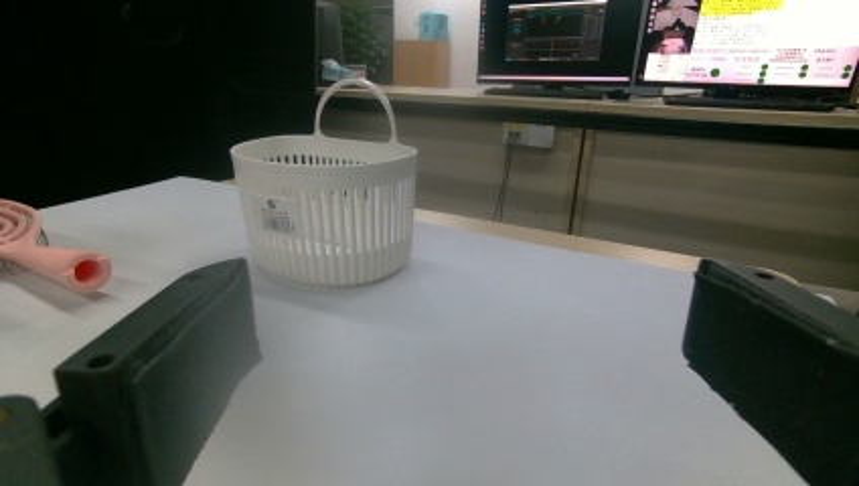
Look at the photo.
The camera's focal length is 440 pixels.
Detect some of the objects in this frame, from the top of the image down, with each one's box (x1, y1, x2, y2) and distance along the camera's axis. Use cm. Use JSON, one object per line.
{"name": "black computer monitor", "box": [636, 0, 859, 99], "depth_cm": 143.0}
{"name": "black computer monitor", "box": [476, 0, 644, 89], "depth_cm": 169.6}
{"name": "white plastic basket", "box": [231, 79, 417, 286], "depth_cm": 32.3}
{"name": "white power outlet", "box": [502, 122, 555, 148], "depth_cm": 145.8}

